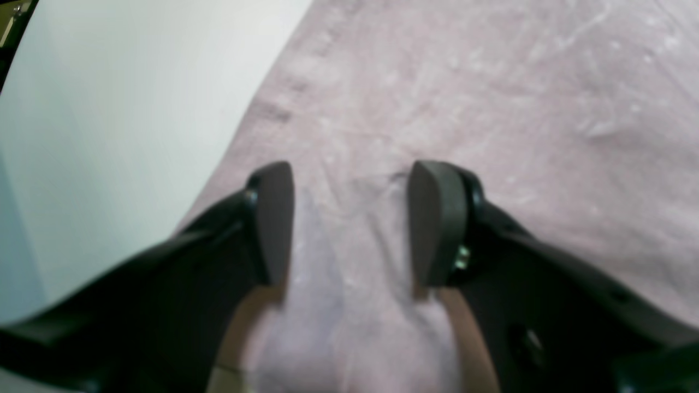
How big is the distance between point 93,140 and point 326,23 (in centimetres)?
13.2

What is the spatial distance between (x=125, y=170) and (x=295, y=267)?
0.10 meters

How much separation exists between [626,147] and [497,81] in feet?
0.18

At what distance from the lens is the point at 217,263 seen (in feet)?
0.24

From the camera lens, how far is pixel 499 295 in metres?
0.08

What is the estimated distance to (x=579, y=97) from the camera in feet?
0.39

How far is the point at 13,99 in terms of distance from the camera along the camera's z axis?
162 millimetres

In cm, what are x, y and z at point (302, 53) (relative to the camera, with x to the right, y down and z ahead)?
(-2.5, -6.9, 13.9)

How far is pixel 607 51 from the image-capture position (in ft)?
0.39

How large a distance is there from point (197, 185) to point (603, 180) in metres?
0.17

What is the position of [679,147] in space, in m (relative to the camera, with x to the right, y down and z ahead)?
(0.121, -0.020, 0.108)

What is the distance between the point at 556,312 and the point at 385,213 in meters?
0.07

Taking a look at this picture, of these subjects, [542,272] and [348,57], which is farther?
[348,57]

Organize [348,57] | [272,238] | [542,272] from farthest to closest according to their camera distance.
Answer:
1. [348,57]
2. [272,238]
3. [542,272]

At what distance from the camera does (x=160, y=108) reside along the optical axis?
147mm

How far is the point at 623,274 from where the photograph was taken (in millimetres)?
106

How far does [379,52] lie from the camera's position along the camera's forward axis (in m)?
0.14

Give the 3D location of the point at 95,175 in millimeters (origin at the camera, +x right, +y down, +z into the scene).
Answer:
(-129, -12, 146)

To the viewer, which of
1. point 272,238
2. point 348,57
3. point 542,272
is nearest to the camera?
point 542,272

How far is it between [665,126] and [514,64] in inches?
2.37

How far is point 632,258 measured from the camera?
0.348 feet

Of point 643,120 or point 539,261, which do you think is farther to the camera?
point 643,120

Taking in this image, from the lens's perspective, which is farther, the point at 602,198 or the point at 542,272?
the point at 602,198
